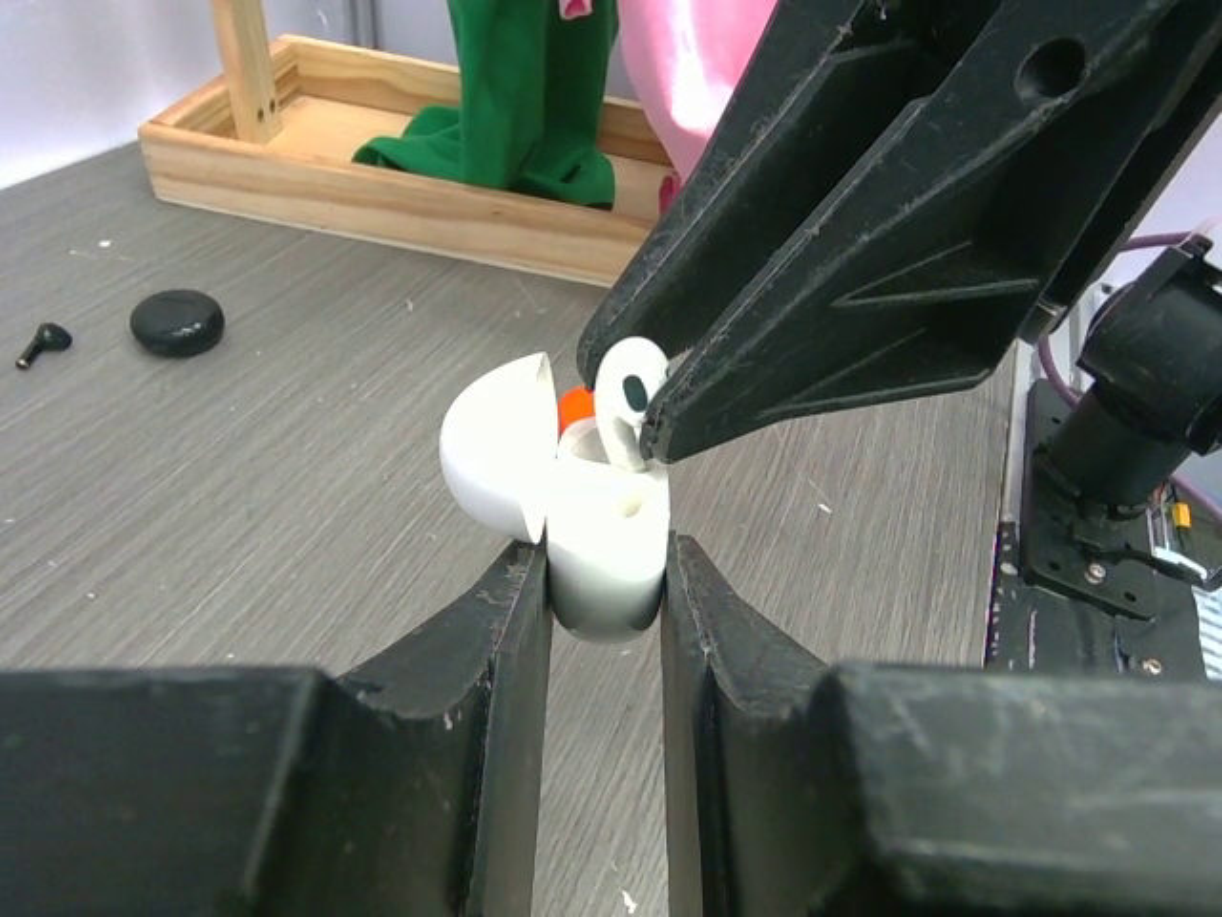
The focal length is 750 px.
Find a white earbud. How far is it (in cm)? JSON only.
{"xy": [629, 383], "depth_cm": 12.7}
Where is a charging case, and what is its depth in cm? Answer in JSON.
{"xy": [608, 545], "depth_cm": 11.8}
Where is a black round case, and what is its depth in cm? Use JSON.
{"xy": [178, 321], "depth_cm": 42.6}
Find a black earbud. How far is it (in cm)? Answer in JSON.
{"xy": [42, 344], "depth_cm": 41.5}
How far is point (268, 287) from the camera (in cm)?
49.0
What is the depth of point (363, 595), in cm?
33.9
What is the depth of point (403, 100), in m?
0.687
